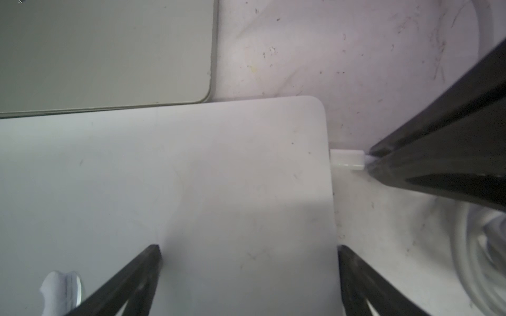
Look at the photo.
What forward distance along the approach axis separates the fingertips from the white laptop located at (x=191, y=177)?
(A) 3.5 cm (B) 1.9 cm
B
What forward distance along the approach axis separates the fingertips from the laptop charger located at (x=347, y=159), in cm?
2.1 cm
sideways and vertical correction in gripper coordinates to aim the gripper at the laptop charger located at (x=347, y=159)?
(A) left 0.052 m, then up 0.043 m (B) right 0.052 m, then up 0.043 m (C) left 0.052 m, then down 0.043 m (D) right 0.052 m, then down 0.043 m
B
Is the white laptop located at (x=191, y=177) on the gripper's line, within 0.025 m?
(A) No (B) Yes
A
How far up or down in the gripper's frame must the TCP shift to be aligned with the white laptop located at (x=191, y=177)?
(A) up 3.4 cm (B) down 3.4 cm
A
